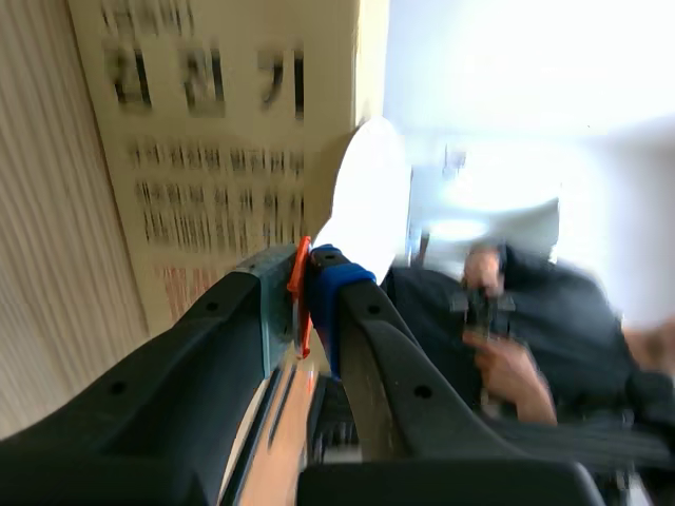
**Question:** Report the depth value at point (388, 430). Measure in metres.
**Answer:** 0.06 m.

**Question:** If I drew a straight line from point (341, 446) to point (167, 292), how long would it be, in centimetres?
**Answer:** 72 cm.

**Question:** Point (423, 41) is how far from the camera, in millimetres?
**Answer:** 1816 mm.

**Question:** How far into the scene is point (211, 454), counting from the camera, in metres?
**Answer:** 0.08 m.

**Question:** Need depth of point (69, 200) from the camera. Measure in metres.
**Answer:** 0.15 m.

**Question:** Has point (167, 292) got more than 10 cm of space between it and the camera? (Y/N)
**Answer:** Y.

